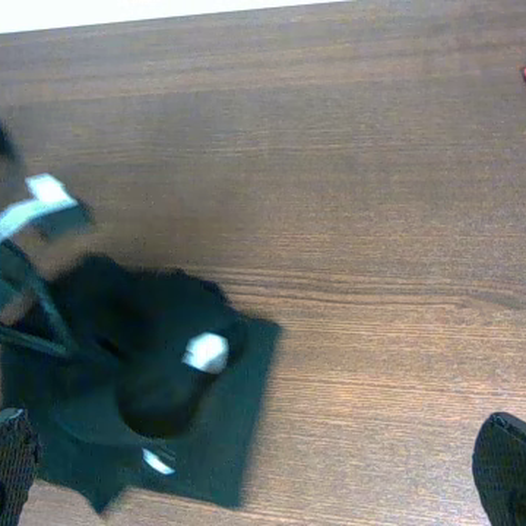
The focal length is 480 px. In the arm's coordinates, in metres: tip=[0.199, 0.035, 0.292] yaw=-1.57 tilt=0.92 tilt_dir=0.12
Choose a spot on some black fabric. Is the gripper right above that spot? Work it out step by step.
Black fabric: pixel (123, 403)
Where the gripper would land: (317, 489)
Gap right in the image ≈ -0.152 m
Gap up in the image ≈ 0.062 m
Image right, in the arm's axes = (cos(yaw), sin(yaw)) = (cos(-1.57), sin(-1.57)) = (0.001, -1.000)
Image up, in the arm's axes = (-sin(yaw), cos(yaw)) = (1.000, 0.001)
Move = gap right × image right + gap up × image up = -0.152 × (0.001, -1.000) + 0.062 × (1.000, 0.001) = (0.062, 0.152) m
Goal = tip + move = (0.199, 0.035) + (0.062, 0.152) = (0.261, 0.187) m
Distance to move = √(0.062² + 0.152²) = 0.164 m
Lined up (within 0.02 m)? 0.164 ≥ 0.02, so no
